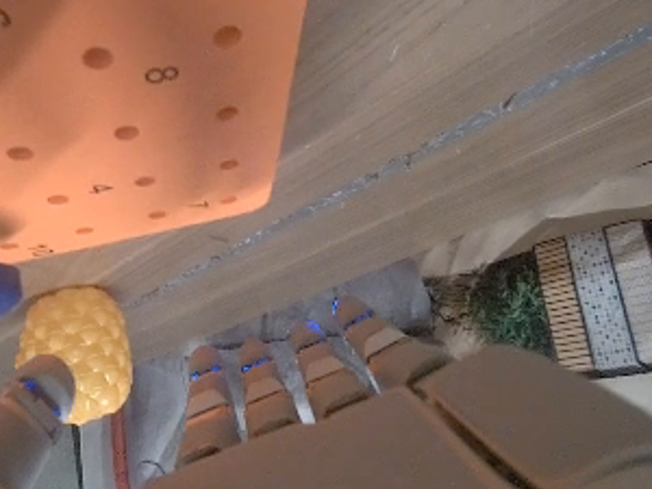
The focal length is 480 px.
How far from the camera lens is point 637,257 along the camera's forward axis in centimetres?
47.5

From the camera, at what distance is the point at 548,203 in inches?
20.39

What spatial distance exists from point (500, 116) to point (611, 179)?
25.5 cm

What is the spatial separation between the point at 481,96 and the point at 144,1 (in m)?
0.192

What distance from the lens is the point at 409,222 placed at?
1.494ft

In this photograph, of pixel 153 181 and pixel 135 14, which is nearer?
pixel 135 14

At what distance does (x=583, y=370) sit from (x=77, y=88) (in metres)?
0.482

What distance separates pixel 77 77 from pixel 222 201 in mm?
122

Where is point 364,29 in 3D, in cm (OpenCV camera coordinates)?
(1.3, -7.4, 19.8)

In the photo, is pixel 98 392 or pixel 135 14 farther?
pixel 98 392

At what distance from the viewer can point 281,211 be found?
34.0 centimetres

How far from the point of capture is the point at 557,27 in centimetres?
24.0

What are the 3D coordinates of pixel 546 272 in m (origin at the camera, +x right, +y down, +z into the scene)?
(0.212, 0.029, 0.509)

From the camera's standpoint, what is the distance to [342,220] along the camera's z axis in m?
0.394

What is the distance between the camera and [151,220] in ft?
0.863

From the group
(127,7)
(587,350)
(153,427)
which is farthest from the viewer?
(153,427)

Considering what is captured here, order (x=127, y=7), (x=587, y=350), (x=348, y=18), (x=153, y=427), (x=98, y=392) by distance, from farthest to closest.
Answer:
(x=153, y=427) > (x=587, y=350) > (x=98, y=392) > (x=348, y=18) > (x=127, y=7)

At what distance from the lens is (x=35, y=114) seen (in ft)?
0.522

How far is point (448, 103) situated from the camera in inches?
10.73

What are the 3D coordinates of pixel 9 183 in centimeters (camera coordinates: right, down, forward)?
(-13.2, -2.3, 18.9)

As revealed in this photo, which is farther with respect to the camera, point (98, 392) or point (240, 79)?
point (98, 392)

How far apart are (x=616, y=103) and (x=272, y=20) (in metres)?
0.266

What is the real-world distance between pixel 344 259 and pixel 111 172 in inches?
12.98
